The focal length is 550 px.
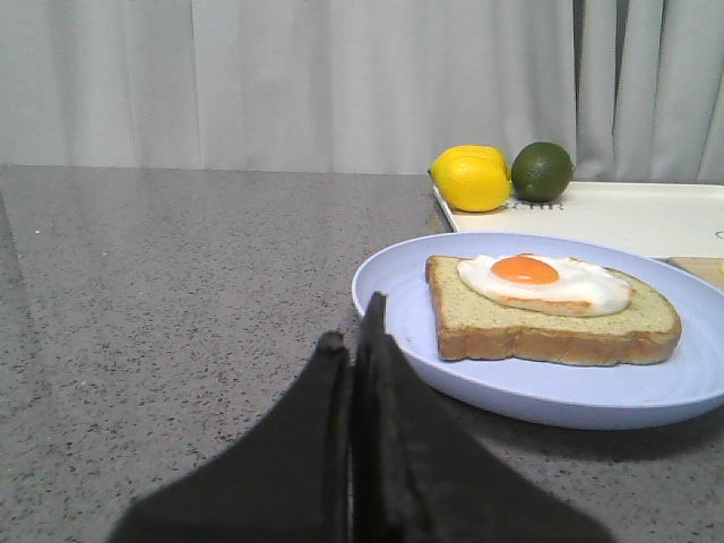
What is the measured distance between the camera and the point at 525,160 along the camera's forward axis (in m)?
0.62

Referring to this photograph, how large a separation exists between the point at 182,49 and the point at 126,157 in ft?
0.56

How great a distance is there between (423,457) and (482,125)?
2.427 feet

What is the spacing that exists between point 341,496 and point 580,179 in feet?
2.61

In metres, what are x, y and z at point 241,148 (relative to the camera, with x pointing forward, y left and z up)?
(0.765, 0.167, 0.134)

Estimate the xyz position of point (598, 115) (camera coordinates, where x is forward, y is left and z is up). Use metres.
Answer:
(0.756, -0.319, 0.176)

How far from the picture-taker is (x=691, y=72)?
74.1 centimetres

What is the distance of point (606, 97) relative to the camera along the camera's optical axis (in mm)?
750

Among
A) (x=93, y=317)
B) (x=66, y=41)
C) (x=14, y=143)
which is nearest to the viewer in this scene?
(x=93, y=317)

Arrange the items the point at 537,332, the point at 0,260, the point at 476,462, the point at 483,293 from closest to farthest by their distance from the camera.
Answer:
the point at 476,462
the point at 537,332
the point at 483,293
the point at 0,260

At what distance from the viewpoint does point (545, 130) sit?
76.1 centimetres

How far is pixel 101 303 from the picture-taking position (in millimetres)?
376

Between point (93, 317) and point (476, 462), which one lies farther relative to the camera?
point (93, 317)

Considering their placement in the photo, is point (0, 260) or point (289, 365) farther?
point (0, 260)

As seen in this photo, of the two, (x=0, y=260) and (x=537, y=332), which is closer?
(x=537, y=332)

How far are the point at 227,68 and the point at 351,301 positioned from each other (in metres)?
0.46

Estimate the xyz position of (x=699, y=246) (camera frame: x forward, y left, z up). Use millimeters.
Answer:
(509, -306, 0)

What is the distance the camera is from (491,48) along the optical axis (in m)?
0.73

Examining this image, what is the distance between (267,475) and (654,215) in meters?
0.63

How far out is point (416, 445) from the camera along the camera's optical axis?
71mm

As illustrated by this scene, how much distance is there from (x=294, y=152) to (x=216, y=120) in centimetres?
11.1

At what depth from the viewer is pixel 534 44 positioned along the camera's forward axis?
72.2 cm

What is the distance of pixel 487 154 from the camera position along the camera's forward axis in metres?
0.61
